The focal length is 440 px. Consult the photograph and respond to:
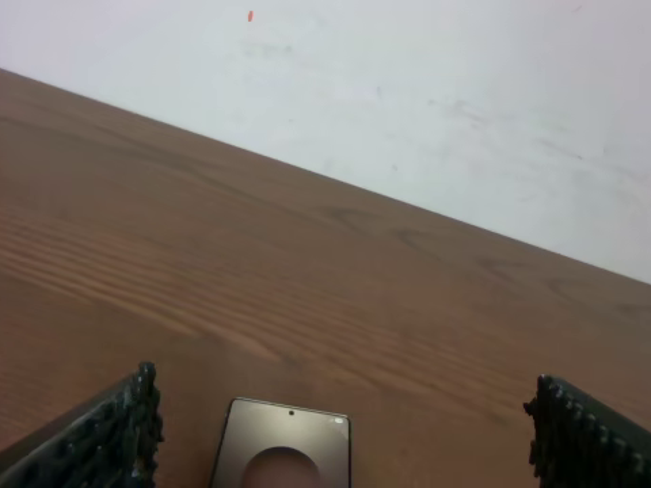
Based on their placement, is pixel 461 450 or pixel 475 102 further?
pixel 475 102

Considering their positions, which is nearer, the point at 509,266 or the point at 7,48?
the point at 509,266

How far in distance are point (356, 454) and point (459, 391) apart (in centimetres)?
11.1

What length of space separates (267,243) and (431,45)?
0.31 m

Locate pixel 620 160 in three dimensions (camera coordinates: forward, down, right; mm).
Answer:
(550, -110, 389)

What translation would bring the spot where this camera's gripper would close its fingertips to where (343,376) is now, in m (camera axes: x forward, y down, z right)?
(0.228, 0.063, 0.008)

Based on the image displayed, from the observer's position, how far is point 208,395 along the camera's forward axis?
0.28 m

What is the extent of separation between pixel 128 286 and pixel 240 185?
0.22m

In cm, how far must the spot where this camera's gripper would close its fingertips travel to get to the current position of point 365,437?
21.3

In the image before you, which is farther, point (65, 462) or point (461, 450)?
point (461, 450)

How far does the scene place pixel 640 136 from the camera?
53.3cm

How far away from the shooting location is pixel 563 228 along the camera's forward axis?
1.994 feet

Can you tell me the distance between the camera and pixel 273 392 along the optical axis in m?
0.29

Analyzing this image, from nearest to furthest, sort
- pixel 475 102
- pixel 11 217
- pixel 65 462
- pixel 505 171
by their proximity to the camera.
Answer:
pixel 65 462, pixel 11 217, pixel 475 102, pixel 505 171

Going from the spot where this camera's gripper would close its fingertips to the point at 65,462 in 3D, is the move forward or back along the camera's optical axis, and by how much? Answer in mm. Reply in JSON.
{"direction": "back", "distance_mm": 27}

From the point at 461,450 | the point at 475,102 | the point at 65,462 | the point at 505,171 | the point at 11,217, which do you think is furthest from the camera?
the point at 505,171

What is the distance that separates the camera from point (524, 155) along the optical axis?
22.23 inches

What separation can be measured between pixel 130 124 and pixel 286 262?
31.0cm

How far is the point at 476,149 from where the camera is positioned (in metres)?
0.57

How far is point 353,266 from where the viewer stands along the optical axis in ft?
1.47

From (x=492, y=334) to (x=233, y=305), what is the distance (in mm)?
245

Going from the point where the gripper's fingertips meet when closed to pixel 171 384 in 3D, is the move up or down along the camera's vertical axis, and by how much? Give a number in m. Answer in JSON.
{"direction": "down", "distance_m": 0.053}

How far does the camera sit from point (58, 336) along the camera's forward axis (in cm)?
28.6

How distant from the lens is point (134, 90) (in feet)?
1.94

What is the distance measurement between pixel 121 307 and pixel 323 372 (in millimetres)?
151

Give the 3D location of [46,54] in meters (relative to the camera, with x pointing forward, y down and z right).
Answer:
(0.582, -0.240, -0.353)

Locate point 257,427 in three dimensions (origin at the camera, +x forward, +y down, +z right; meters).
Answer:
(0.261, 0.108, -0.040)
